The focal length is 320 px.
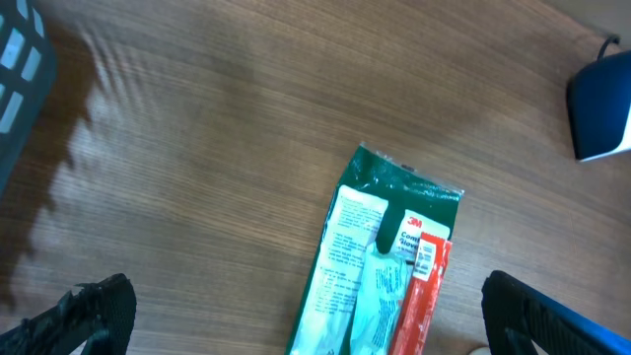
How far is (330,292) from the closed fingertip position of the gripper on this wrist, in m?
0.20

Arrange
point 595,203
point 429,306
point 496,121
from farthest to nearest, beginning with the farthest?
point 595,203
point 496,121
point 429,306

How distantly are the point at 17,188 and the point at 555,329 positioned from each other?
0.33 m

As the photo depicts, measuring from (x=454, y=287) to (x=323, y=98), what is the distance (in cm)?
24.3

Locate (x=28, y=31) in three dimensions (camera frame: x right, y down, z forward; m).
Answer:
(-0.177, -0.091, 0.195)

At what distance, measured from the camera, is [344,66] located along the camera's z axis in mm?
322

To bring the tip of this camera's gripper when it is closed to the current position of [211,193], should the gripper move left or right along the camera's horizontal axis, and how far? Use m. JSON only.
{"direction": "left", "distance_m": 0.091}

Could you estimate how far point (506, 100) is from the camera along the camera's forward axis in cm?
37.7

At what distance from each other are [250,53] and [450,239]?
0.27 meters

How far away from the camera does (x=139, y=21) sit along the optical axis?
0.893 ft

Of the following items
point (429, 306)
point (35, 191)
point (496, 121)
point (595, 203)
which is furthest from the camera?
point (595, 203)

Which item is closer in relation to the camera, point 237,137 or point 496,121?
point 237,137

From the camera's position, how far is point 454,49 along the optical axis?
36.0 cm

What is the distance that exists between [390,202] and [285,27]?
0.652 ft

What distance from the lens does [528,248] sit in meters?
0.37

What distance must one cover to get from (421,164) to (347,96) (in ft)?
0.35

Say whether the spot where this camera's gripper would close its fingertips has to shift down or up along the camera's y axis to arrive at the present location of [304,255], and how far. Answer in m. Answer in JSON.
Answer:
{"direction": "down", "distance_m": 0.038}

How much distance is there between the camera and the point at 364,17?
1.087 ft

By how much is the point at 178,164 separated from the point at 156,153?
20 mm

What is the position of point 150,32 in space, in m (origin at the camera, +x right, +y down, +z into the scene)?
(-0.144, -0.127, 0.274)

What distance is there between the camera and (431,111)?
1.140 ft

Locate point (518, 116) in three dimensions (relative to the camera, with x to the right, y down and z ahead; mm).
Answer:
(241, -74, 381)

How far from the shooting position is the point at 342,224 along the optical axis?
0.982ft

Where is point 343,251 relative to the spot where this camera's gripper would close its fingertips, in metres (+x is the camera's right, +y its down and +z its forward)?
(0.025, 0.034, 0.200)

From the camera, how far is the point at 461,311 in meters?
0.34

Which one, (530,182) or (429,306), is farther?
(530,182)

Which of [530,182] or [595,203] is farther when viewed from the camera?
[595,203]
